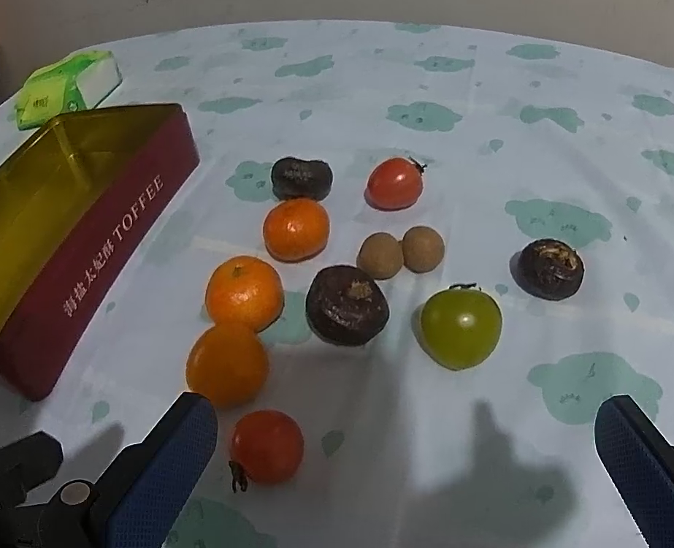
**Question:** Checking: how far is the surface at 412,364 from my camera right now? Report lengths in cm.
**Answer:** 21.1 cm

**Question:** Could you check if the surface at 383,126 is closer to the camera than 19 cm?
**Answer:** nope

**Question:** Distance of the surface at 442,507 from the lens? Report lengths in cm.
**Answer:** 16.3 cm

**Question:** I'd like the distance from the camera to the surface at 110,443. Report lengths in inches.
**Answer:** 7.8 in

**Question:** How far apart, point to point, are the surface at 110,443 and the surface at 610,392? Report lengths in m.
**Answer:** 0.249 m

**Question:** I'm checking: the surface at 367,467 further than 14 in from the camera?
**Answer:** nope

